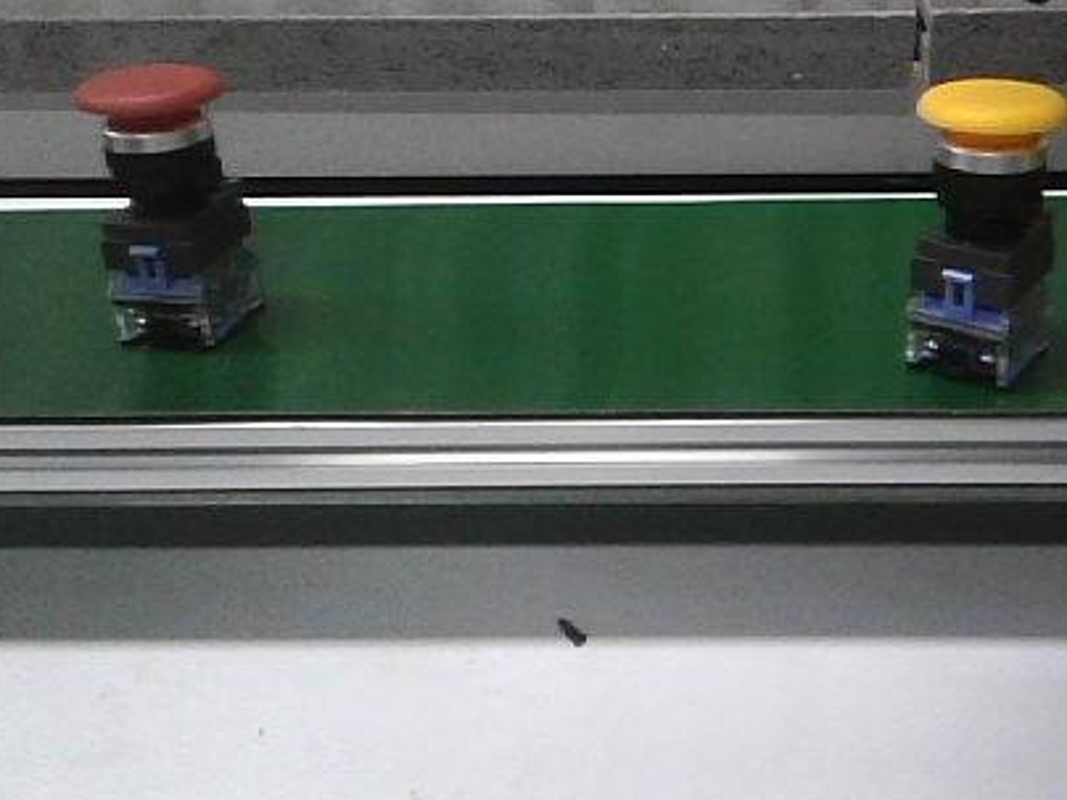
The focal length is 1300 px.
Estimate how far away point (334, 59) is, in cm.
65.7
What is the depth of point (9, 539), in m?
0.405
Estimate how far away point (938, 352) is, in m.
0.350
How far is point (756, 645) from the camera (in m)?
0.358
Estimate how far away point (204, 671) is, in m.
0.352
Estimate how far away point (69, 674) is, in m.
0.350
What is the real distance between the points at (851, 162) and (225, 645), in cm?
42.4
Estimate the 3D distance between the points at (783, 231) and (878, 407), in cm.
12.4
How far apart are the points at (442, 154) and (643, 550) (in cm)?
35.6
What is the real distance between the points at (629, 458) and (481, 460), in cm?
3.9
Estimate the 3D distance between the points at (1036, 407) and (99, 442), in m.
0.250
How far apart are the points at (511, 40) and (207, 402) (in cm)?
34.3
